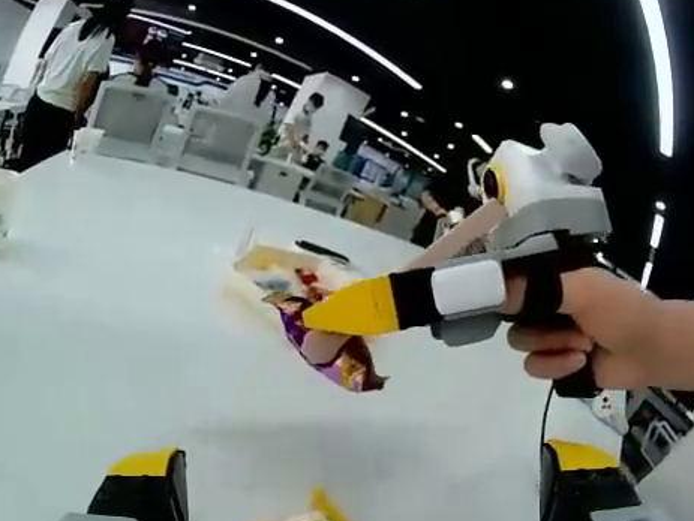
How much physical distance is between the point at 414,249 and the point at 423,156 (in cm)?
458.4

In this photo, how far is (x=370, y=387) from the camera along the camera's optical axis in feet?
0.506

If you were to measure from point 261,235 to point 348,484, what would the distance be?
50.6cm

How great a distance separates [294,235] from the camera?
0.710 m

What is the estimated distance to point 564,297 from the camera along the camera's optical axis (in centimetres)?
12.8

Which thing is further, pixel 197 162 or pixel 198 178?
pixel 197 162

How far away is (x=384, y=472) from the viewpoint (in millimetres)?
201

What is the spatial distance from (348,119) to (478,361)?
148.97 inches

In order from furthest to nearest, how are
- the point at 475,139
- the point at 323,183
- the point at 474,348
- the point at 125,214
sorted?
the point at 475,139 → the point at 323,183 → the point at 474,348 → the point at 125,214

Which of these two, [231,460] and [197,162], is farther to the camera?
[197,162]

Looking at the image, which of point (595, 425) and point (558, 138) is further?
point (595, 425)

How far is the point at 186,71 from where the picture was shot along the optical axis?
4923 millimetres

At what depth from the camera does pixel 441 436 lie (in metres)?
0.269

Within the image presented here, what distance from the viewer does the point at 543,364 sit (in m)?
0.150

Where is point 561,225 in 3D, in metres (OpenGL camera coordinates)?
(0.109, 0.022, -0.135)

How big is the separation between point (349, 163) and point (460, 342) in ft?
13.690

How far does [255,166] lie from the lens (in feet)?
8.796

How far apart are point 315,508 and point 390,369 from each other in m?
0.227

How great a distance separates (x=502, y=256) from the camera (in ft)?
0.441

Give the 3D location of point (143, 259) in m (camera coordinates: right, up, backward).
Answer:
(-0.249, 0.009, -0.332)

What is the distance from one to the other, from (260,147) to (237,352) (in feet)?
10.062

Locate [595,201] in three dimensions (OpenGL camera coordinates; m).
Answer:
(0.137, 0.039, -0.136)

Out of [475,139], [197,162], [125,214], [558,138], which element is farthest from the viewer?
[475,139]
